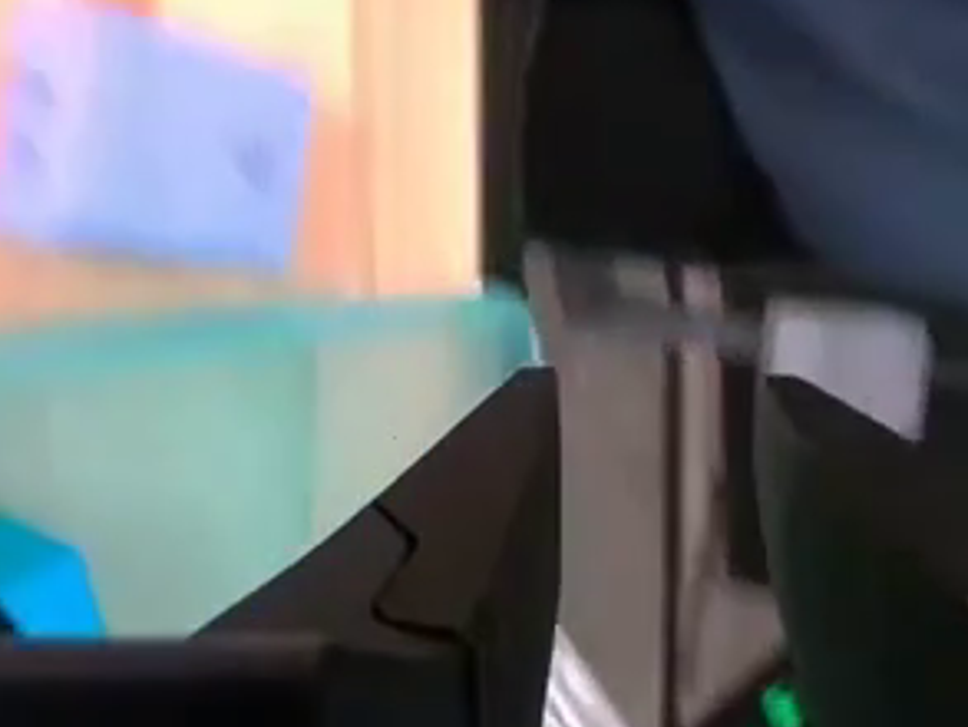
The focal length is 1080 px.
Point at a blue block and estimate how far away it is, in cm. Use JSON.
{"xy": [153, 127], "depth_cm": 21.5}
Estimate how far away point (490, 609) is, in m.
0.066
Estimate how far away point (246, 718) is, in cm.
3.4
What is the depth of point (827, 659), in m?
0.084
